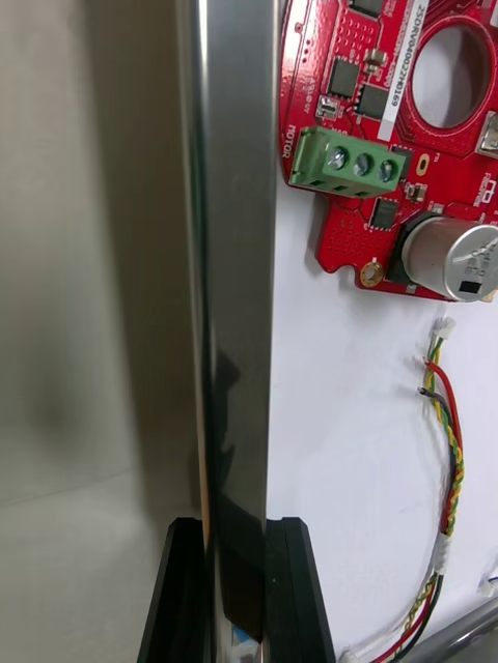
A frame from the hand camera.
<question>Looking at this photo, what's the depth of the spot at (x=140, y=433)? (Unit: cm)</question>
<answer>9.4 centimeters</answer>
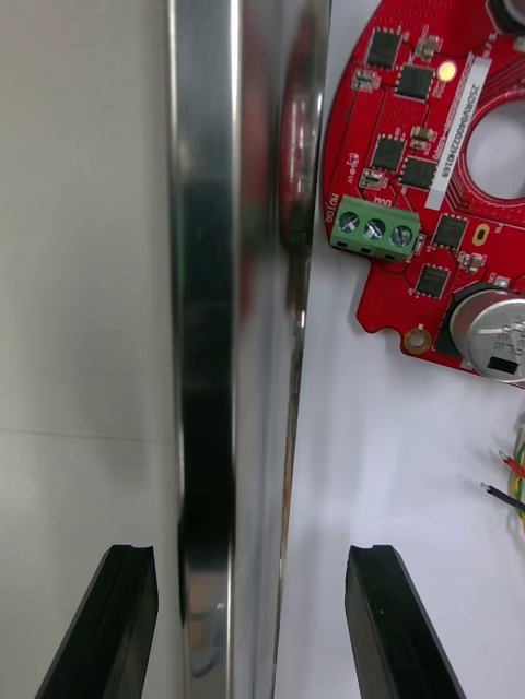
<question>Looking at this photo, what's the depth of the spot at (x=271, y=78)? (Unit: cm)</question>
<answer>7.0 centimeters</answer>
